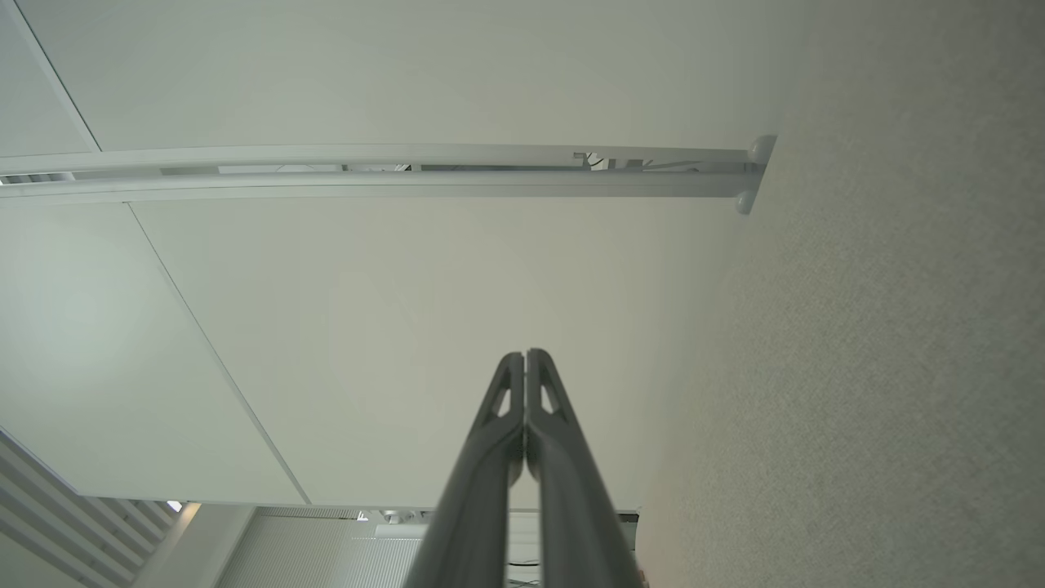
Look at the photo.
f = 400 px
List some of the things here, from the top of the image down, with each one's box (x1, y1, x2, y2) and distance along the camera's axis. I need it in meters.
- white partition panel: [20, 0, 813, 150], 0.534 m
- white partition panel: [131, 186, 744, 510], 0.821 m
- white partition panel: [0, 203, 302, 503], 0.915 m

